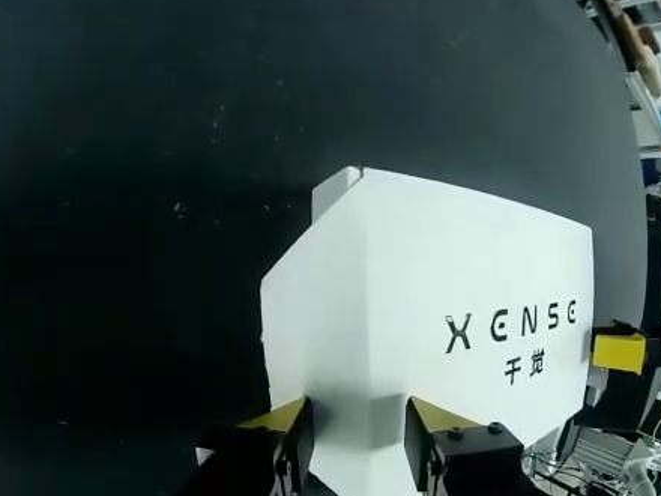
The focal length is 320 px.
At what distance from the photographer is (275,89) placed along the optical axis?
133 mm

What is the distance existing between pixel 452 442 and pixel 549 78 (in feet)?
1.104

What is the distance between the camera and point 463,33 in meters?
0.183

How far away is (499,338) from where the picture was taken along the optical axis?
4.95 inches

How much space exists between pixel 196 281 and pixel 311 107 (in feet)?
0.305

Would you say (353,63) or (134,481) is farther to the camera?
(353,63)

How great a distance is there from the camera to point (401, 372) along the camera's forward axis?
106 mm

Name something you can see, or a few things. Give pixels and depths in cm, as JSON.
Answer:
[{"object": "white box", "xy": [436, 281], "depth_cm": 11.4}]

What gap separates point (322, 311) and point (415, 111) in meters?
0.123

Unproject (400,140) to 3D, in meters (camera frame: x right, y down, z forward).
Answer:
(0.035, -0.057, 0.157)

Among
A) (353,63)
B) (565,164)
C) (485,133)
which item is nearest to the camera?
(353,63)

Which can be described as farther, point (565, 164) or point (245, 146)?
point (565, 164)

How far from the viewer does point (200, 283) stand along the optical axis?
0.394 ft

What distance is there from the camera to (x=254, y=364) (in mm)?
127

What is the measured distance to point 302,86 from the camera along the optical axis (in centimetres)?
13.8

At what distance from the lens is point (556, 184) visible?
0.719ft

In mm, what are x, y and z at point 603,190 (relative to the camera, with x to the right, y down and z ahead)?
(320, -84, 271)

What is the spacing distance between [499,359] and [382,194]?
94 millimetres
